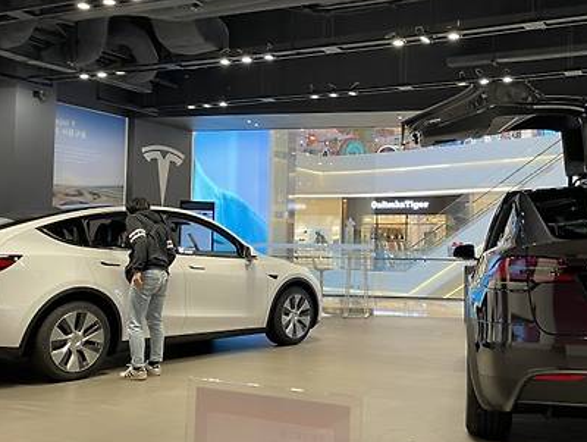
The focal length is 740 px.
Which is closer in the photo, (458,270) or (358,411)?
(358,411)

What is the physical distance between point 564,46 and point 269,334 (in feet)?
15.3

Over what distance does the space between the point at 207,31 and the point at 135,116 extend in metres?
4.06

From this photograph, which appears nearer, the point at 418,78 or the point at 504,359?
the point at 504,359

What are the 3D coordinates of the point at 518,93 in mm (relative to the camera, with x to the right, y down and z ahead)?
(1345, -763, 4326)

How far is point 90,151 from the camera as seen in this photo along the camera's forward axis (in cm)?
1206

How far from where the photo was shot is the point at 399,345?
7.94m

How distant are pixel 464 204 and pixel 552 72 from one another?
750 centimetres

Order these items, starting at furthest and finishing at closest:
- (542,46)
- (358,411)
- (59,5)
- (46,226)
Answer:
(542,46) → (59,5) → (46,226) → (358,411)

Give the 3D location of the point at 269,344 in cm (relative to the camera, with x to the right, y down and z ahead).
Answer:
(-25, 131, 798)

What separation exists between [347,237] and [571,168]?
949cm

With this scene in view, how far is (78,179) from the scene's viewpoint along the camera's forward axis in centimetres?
1184

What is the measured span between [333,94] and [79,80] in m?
3.53

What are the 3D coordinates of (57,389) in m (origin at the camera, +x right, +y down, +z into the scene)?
(-1.66, 1.20, 5.46)

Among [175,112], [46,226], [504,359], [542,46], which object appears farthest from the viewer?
[175,112]

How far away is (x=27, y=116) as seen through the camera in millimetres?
10260

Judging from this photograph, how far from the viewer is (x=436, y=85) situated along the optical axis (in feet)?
31.3

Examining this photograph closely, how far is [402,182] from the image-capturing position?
16846 mm

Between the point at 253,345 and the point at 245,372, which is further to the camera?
the point at 253,345

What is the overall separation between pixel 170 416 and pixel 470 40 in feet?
22.4

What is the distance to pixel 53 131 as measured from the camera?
10.7 m

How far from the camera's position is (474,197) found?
16440mm

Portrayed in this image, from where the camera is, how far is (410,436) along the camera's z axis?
1255 millimetres
